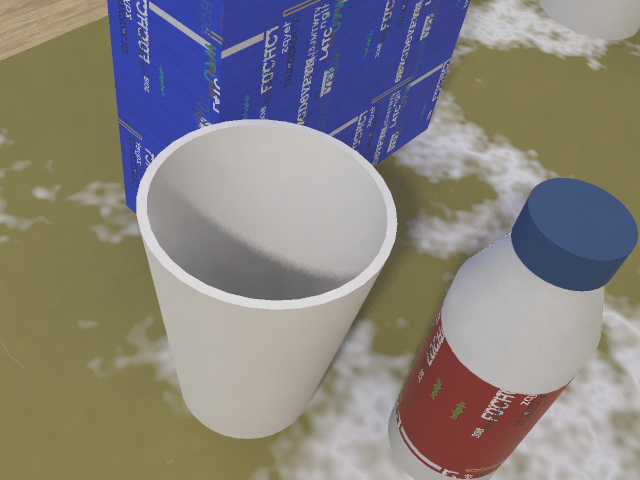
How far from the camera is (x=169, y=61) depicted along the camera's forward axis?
250 millimetres

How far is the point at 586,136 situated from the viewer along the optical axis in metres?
0.434

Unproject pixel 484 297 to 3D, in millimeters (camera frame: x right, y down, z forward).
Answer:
(48, 17, 200)

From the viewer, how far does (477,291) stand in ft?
0.666

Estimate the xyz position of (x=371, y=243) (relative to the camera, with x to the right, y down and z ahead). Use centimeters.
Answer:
(1.7, 0.1, 22.6)

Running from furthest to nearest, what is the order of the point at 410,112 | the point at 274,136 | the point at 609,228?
the point at 410,112 > the point at 274,136 > the point at 609,228

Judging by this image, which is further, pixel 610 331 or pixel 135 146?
pixel 610 331

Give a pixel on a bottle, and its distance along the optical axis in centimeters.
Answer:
[511,333], 19.6 centimeters

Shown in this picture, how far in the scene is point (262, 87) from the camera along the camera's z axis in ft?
0.840

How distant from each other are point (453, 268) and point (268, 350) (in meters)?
0.163

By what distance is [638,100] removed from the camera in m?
0.470

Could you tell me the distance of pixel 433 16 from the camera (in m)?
0.330

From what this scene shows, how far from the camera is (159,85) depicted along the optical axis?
0.263 m

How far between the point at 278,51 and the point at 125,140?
0.093 metres

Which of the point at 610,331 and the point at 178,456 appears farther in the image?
the point at 610,331

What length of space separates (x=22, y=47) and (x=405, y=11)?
1.302 metres

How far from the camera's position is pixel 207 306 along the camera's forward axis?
0.623ft

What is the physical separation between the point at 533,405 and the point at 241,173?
125mm
